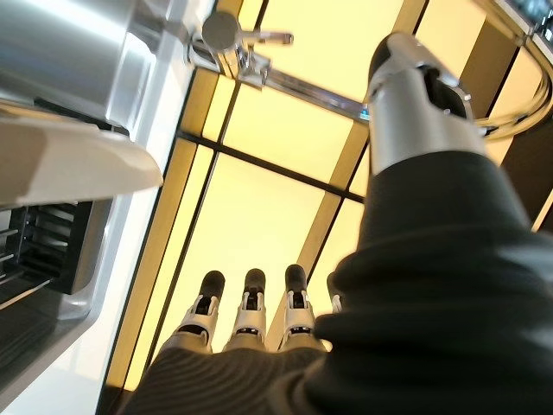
How far is the surface at (170,238) from where the picture was taken?
A) 32 inches
B) 18 inches
B
does the camera sit more than 9 inches from the dark rack at (43,241)
A) No
B) Yes
B
The surface at (27,264) is how far from the camera?
A) 19 inches
B) 12 inches
B
Next: depth of the surface at (428,23) minus depth of the surface at (65,291).
A) 4 inches
B) 2 inches
A
